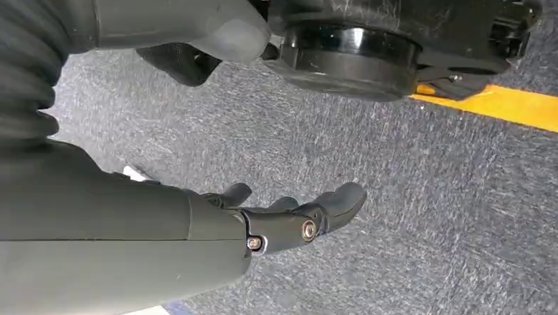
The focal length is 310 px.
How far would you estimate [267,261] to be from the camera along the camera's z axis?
0.992 m

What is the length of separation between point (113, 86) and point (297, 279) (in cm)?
117.5

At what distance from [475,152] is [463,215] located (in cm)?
13.7

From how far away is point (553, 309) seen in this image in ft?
1.946

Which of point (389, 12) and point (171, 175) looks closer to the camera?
point (389, 12)

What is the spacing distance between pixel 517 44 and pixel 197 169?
3.333ft

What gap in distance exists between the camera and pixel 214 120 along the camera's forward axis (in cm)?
107.1

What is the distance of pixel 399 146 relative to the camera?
726 millimetres

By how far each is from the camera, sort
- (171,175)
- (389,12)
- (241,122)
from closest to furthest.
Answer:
(389,12) → (241,122) → (171,175)

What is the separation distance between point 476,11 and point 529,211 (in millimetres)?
542

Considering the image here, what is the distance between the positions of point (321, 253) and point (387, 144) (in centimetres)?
35.8

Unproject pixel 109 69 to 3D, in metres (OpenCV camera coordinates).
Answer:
(-0.781, -0.408, 1.433)

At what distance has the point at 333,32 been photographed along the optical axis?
0.208 meters

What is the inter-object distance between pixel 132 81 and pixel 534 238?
1.431m

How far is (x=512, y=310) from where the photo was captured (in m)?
0.631

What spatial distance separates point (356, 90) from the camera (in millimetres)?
225

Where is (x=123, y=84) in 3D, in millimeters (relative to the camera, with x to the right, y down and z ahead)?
(-691, -322, 1378)

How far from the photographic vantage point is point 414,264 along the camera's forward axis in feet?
2.398

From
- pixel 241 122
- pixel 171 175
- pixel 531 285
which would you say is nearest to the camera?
pixel 531 285

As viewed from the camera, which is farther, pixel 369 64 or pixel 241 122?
pixel 241 122

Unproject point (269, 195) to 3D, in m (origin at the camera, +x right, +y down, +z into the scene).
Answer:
(-0.030, 0.120, 0.969)

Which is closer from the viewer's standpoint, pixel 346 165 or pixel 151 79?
pixel 346 165

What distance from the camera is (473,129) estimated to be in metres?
0.637
